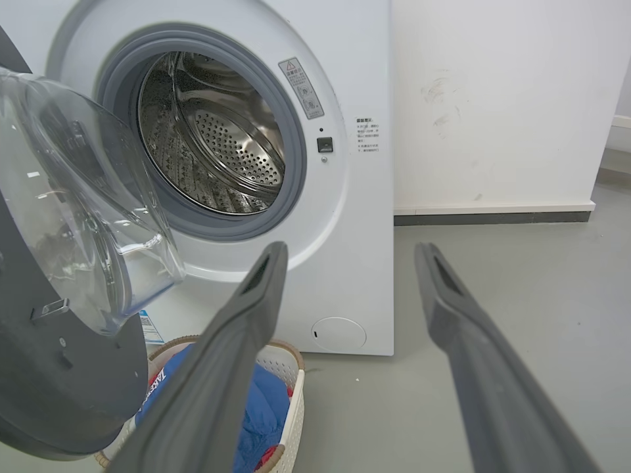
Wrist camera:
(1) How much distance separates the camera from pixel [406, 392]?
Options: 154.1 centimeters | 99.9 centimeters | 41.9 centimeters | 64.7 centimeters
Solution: 64.7 centimeters
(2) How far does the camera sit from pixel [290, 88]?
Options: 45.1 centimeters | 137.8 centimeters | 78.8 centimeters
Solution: 45.1 centimeters
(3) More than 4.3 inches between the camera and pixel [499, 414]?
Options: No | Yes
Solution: No
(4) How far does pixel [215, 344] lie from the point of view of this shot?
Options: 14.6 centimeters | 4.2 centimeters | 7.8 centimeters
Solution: 7.8 centimeters
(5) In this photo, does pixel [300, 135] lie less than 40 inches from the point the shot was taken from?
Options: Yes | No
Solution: Yes
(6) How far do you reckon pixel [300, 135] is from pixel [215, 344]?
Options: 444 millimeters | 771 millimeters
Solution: 444 millimeters
